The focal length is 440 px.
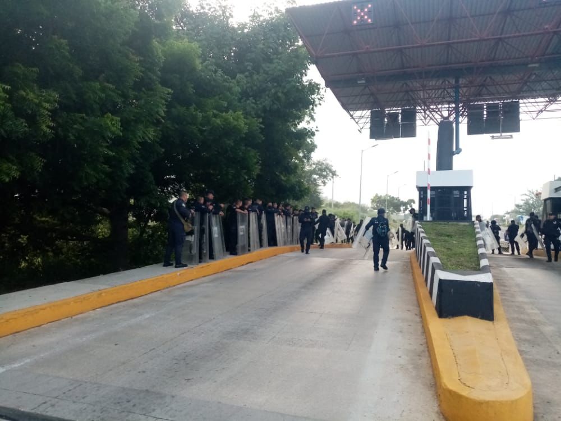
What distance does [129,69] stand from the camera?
8688 millimetres

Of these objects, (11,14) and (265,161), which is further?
(265,161)

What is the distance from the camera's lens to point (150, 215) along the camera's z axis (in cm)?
1382

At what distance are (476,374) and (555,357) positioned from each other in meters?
1.88

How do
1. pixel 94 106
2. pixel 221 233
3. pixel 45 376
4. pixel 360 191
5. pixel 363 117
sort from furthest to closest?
pixel 360 191 → pixel 363 117 → pixel 221 233 → pixel 94 106 → pixel 45 376

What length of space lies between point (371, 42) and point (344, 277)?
1120 centimetres

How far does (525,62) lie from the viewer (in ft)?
59.4

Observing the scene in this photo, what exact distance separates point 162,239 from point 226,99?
6.67 metres

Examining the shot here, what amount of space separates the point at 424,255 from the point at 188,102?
7278 mm

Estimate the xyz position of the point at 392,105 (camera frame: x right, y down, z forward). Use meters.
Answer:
(6.07, -5.67, 23.75)

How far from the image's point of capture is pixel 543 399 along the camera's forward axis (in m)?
3.82

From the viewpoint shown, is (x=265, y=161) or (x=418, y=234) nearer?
(x=418, y=234)

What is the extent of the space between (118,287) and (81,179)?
2392mm

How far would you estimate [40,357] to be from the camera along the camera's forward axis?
4547 millimetres

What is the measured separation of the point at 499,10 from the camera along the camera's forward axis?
47.3 feet

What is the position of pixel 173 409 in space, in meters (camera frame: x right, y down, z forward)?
(-0.85, 1.57, 3.48)

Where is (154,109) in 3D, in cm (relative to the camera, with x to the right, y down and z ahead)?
(-263, -212, 921)

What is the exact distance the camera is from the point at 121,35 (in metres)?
8.22

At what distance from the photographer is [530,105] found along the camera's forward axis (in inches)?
937

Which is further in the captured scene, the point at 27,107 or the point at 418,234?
the point at 418,234

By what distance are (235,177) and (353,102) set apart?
12.2 m

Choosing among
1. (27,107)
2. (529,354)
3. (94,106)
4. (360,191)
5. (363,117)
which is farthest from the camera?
(360,191)

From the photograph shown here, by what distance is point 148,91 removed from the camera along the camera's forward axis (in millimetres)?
9688
